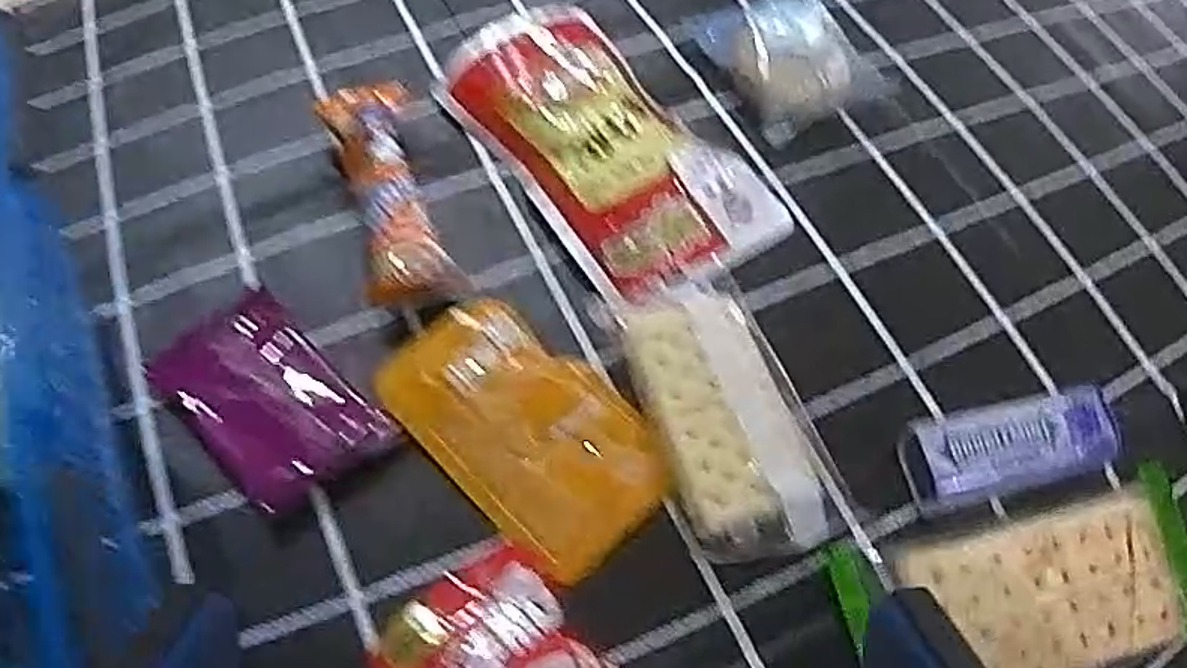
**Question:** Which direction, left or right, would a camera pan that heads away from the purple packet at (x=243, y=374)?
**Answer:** Right.

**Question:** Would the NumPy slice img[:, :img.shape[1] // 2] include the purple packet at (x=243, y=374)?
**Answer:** Yes.

